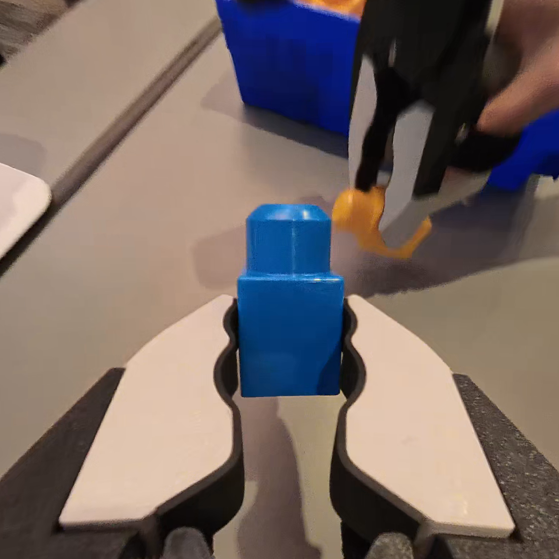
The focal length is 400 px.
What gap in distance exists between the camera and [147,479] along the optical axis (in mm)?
65

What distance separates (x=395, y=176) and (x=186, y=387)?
17.8cm

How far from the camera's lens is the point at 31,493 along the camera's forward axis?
0.208 ft

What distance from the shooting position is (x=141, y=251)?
32.2cm

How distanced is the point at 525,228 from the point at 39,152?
426mm

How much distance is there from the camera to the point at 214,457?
0.228ft

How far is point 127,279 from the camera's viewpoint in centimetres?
30.8

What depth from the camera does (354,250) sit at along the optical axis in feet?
1.035

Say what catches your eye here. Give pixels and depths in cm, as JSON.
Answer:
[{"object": "blue single-stud block", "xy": [289, 312], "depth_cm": 11.5}, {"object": "grey table", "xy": [538, 364], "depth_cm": 26.0}, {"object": "blue bin", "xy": [291, 61], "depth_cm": 34.2}, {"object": "orange block", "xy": [366, 218], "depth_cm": 25.5}]

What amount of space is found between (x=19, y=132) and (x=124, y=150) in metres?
0.106

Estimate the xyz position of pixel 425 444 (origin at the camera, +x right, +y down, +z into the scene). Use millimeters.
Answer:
(28, 32, 72)

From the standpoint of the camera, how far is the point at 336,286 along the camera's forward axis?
4.51 inches

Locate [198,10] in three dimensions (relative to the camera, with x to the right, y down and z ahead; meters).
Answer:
(-0.090, -0.302, 0.499)

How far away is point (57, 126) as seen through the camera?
40.2cm
